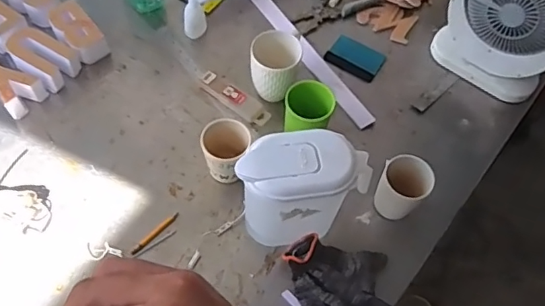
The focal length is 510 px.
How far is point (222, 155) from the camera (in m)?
0.763
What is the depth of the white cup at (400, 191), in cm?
77.4
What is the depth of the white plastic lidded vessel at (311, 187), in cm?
72.3
